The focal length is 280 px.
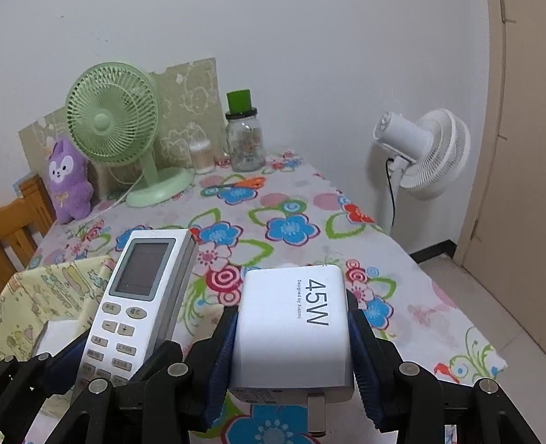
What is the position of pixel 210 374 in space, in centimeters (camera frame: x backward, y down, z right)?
(-7.4, 4.6, -2.0)

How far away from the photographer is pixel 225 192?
0.560 meters

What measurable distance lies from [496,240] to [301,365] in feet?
4.385

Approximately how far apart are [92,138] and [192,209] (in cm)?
25.8

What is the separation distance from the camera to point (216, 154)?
0.737 m

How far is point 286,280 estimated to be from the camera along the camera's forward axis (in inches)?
4.61

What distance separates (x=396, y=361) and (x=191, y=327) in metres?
0.259

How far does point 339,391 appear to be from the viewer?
0.268ft

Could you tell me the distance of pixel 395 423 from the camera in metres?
0.056

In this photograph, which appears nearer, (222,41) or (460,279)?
(222,41)

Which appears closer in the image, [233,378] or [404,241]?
[233,378]

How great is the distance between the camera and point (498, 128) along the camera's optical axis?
0.807 metres

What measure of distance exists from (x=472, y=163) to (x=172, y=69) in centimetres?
121.9

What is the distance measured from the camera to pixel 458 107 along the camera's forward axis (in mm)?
848

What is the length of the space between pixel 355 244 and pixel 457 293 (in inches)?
43.41

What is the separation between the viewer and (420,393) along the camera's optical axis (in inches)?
2.22

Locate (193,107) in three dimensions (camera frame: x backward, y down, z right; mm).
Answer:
(-660, -301, -212)

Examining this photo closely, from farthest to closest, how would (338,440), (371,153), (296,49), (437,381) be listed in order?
(371,153) → (296,49) → (338,440) → (437,381)

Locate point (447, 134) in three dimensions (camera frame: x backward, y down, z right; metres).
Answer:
(-0.605, -0.247, 0.459)

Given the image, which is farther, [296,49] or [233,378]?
[296,49]

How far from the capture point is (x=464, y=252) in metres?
1.174

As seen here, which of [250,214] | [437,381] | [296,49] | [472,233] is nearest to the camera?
[437,381]

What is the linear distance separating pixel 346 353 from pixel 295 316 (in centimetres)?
2.5
